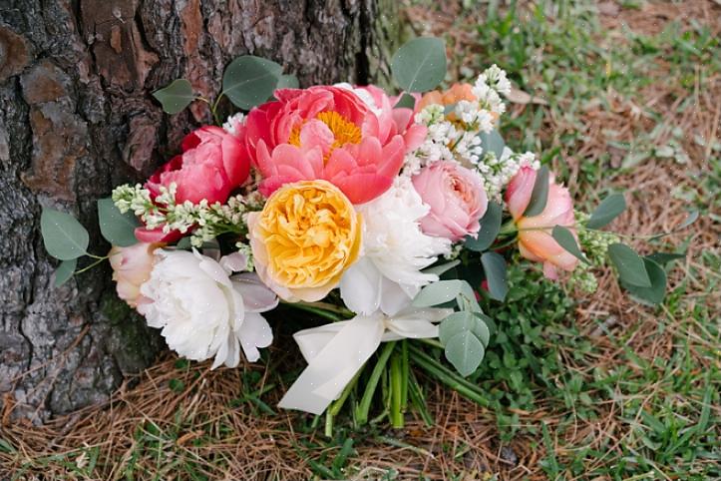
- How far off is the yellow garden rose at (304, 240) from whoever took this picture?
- approximately 32.3 in
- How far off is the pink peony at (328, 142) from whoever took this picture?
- approximately 33.4 in
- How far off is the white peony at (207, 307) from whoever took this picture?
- approximately 34.5 in
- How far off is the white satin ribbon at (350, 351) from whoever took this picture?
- approximately 37.2 in
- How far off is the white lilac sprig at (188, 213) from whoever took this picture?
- approximately 33.9 in
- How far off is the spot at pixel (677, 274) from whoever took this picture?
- approximately 44.1 in
